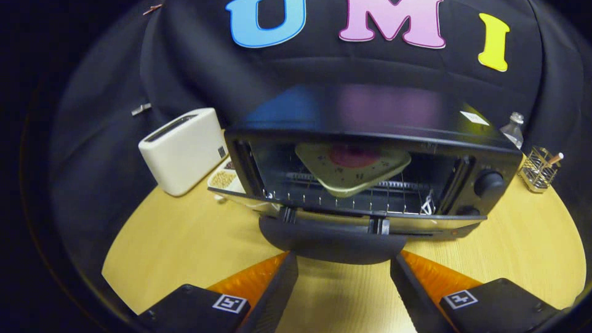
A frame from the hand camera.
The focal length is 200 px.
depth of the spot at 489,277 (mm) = 130
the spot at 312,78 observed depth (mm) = 653
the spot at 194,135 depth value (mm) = 438
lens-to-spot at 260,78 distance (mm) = 688
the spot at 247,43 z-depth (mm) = 607
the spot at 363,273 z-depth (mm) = 209
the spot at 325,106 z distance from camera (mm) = 212
